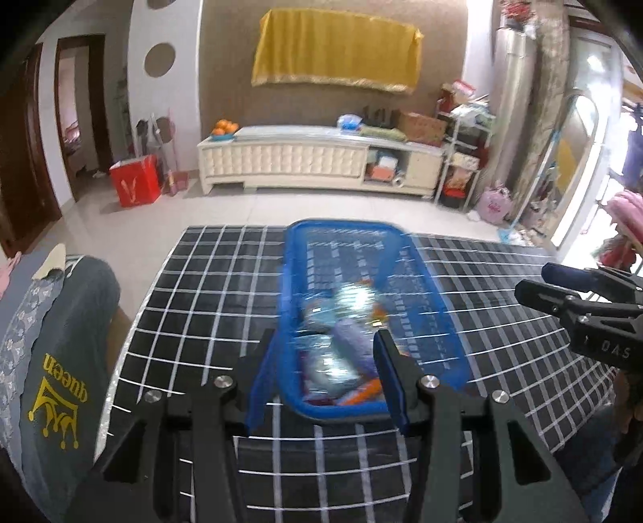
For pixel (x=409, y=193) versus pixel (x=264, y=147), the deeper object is pixel (x=409, y=193).
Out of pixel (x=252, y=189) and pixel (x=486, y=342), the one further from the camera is pixel (x=252, y=189).
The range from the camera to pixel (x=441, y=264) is 0.50 metres.
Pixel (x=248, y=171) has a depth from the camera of 1.45 metres.
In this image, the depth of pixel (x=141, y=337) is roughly 0.30 metres.
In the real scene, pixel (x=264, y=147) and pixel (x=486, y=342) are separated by 1.49 metres, point to point.
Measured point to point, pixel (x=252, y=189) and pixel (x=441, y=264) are 1.44 metres apart.
